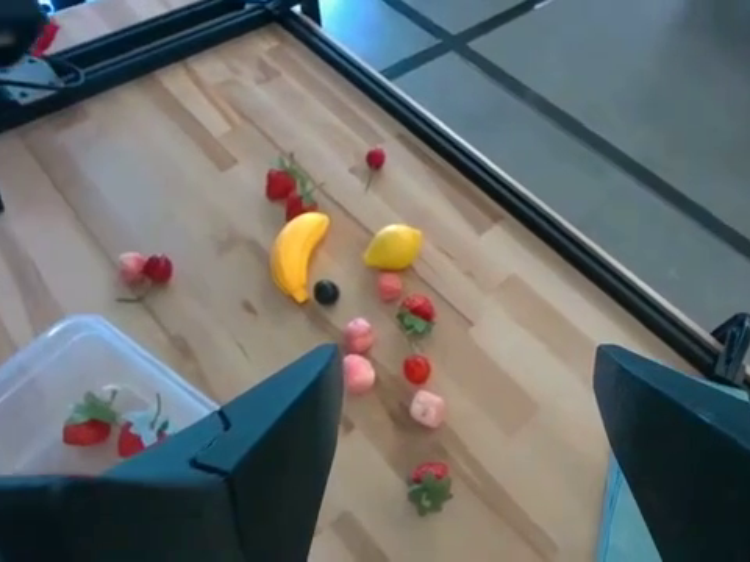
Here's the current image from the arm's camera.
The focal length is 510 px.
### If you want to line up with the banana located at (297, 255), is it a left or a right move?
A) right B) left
B

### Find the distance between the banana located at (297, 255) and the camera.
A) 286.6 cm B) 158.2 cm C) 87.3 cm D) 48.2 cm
D

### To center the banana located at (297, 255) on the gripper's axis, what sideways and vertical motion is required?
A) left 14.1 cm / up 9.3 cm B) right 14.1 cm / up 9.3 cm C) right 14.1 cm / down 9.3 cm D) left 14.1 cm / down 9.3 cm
D

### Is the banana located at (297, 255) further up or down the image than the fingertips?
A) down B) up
B

